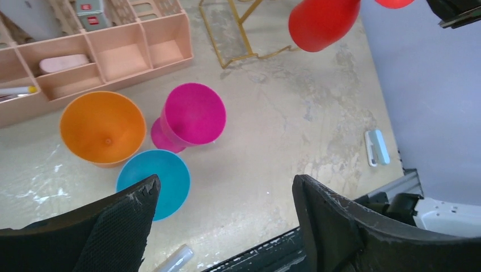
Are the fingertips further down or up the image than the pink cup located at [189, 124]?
down
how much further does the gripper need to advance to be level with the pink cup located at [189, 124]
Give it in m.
about 0.210 meters
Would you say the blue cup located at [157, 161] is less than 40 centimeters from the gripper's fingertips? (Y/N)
Y
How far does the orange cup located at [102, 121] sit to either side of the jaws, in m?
left: 0.184 meters
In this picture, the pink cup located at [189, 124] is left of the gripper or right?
left
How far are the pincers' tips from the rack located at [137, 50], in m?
about 0.381 meters
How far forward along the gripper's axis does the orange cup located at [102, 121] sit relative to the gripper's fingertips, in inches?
about 6.2 inches
